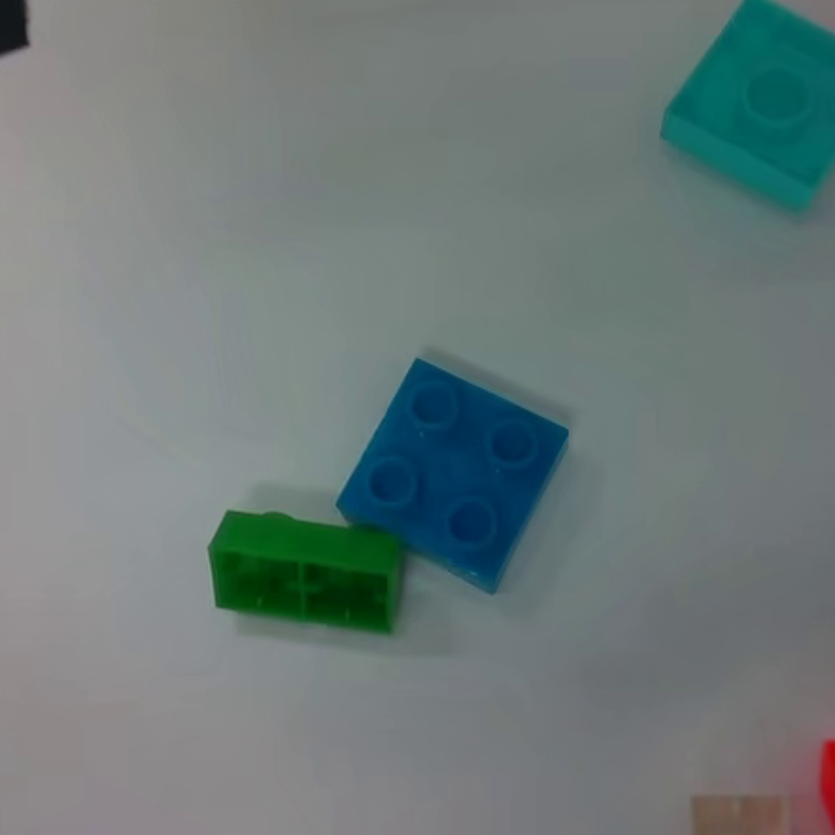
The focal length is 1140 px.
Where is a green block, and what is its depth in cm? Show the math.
Position in the image: (306, 573)
Edge pixels: (209, 555), (400, 583)
Size in pixels = √((400 − 209)² + (583 − 555)²) = 193 px
True size ≈ 3.2 cm
Distance = focal length × true size / size in pixels = 1140 × 3.2 / 193 = 18.9 cm
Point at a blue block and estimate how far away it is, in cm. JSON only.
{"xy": [458, 473], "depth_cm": 19.6}
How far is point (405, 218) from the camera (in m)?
0.223
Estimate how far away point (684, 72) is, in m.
0.230
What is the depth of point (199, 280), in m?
0.221
